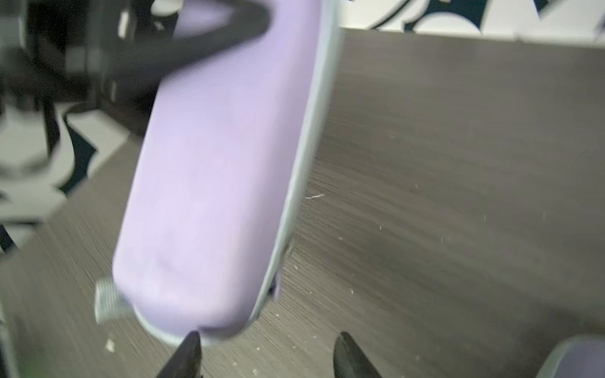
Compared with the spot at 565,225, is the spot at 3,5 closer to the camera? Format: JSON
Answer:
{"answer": true}
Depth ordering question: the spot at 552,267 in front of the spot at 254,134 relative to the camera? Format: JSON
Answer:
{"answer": false}
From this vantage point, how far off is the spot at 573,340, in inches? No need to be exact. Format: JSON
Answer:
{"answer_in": 8}
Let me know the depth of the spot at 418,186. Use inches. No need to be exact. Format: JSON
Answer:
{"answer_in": 11}
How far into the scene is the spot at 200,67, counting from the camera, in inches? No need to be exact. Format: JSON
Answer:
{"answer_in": 5}
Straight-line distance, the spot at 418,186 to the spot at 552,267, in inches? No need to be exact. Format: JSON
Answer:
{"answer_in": 5}
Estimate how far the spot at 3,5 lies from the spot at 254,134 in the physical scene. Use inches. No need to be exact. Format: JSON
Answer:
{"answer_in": 5}
